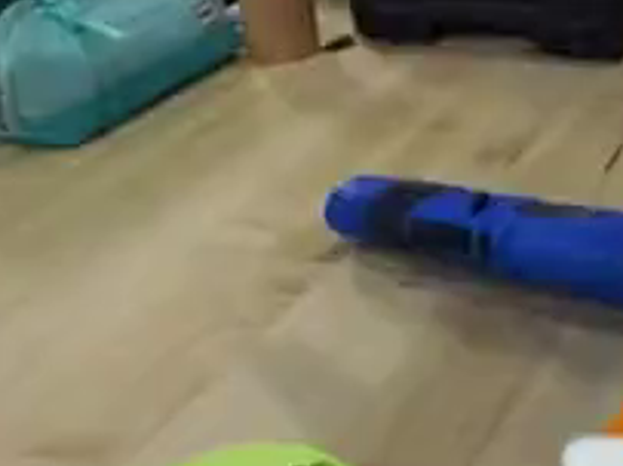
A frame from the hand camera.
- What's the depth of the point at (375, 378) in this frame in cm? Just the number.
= 51.4
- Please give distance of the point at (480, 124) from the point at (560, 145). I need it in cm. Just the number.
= 7.0
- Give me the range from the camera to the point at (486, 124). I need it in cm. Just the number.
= 76.7
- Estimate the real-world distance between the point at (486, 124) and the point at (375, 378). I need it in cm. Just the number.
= 30.5
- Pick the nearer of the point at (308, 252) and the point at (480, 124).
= point at (308, 252)
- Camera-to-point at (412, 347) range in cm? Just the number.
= 53.3
